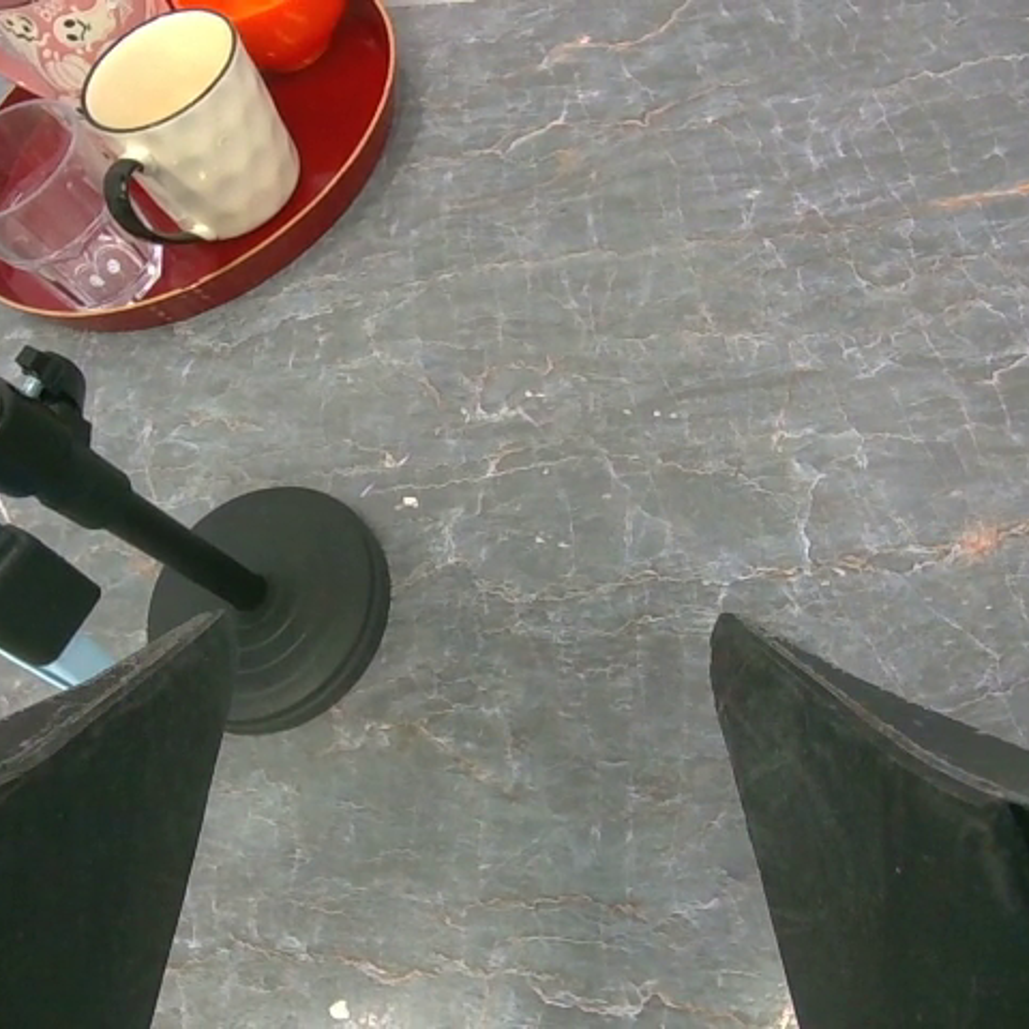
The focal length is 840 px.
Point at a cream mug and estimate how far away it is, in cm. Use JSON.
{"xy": [179, 101], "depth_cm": 43.1}
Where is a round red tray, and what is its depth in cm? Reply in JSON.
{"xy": [337, 101], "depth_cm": 51.1}
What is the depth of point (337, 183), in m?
0.450
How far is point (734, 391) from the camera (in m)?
0.366
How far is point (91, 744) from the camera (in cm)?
9.5
